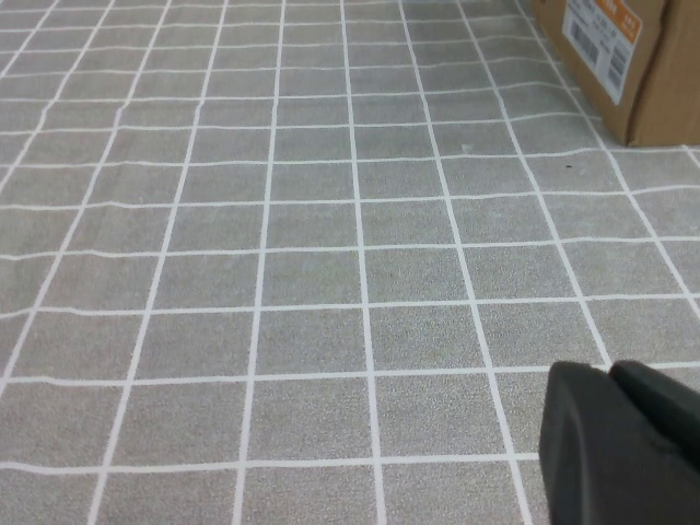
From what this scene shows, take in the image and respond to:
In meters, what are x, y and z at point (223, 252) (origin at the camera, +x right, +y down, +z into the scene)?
(-0.061, -0.013, 0.328)

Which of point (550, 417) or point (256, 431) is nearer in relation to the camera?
point (550, 417)

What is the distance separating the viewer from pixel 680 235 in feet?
1.09

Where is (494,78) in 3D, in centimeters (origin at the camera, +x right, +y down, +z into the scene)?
(10.1, -13.6, 45.6)

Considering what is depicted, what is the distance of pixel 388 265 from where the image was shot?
0.32 meters

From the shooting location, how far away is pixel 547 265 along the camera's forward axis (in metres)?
0.32

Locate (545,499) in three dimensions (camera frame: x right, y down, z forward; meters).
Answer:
(0.069, 0.077, 0.231)

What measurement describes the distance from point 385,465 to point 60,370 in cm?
13.9

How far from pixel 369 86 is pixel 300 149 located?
8.7 cm

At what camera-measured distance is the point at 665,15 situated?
1.109ft

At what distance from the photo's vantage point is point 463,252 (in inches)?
12.80

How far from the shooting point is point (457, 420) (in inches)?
10.01

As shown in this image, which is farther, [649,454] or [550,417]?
[550,417]

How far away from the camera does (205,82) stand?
0.46 meters

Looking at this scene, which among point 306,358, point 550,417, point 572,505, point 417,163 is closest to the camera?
point 572,505

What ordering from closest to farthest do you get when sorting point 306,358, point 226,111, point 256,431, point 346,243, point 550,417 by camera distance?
point 550,417, point 256,431, point 306,358, point 346,243, point 226,111

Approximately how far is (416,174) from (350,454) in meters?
0.18

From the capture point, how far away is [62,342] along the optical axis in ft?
0.94

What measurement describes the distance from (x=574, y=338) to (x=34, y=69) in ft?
1.34

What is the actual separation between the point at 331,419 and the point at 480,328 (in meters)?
0.08

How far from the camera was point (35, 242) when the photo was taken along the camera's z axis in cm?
33.5

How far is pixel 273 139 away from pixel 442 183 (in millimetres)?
108

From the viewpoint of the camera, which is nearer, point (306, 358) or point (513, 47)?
point (306, 358)
